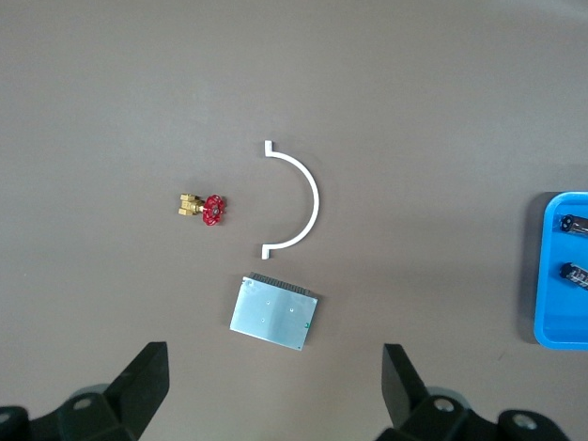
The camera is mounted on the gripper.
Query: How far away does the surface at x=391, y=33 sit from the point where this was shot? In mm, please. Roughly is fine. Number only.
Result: 580
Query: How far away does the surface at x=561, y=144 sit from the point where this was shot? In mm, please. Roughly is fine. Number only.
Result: 582
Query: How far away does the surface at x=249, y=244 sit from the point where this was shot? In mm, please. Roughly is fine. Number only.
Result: 642
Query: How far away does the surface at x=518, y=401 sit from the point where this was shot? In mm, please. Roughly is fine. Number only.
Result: 642
